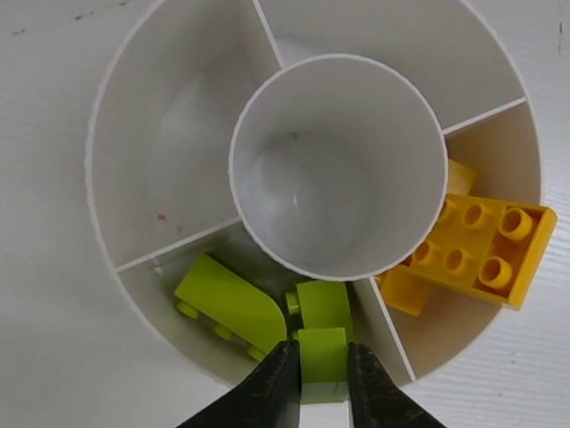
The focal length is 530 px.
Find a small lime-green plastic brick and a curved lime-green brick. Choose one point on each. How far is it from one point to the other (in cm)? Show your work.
Small lime-green plastic brick: at (322, 344), depth ~ 14.9 cm
Curved lime-green brick: at (213, 290), depth ~ 20.2 cm
Gap in the image plane ~ 4.6 cm
Depth gap = 20.2 - 14.9 = 5.3 cm
Distance = sqrt(gap in the image plane**2 + depth gap**2) = sqrt(4.6**2 + 5.3**2) = 7.0 cm
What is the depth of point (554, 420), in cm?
29.4
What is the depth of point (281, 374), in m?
0.114
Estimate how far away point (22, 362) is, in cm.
24.8
